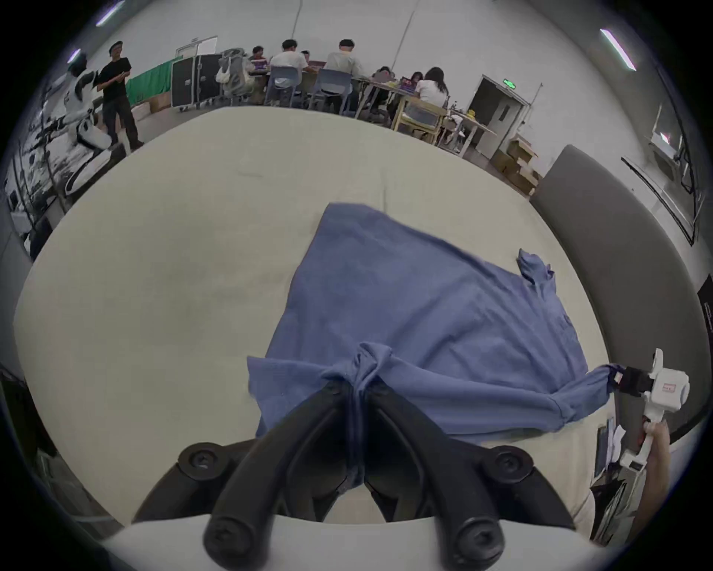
I'm trying to tell which is farther from the camera, the spot at pixel [213, 298] or the spot at pixel [266, 408]. Tell me briefly.
The spot at pixel [213, 298] is deeper.

I'm trying to tell which is farther from the camera, the spot at pixel [279, 260] or the spot at pixel [189, 339]. Tell me briefly.
The spot at pixel [279, 260] is deeper.

I'm trying to tell which is farther from the camera, the spot at pixel [295, 106] or the spot at pixel [316, 164]. Tell me briefly.
The spot at pixel [295, 106] is deeper.

From the camera, how far is the spot at pixel [292, 157]? Tell me briefly.
It's about 45.2 cm away.

Checking: how far is the spot at pixel [266, 408] from the spot at pixel [295, 106]? Tell me briefly.
The distance is about 416.6 cm.

